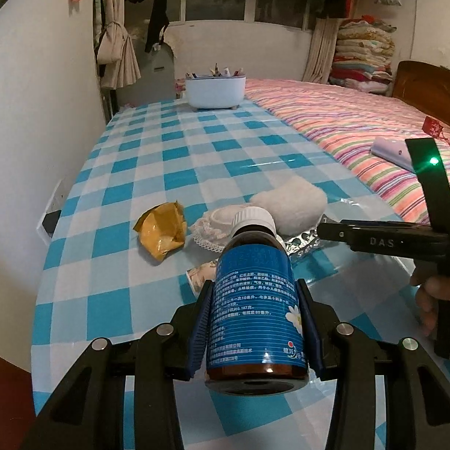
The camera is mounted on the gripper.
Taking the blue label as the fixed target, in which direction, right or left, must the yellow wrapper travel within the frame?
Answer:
right
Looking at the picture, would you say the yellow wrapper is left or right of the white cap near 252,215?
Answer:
left
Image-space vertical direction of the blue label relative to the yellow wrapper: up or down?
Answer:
down
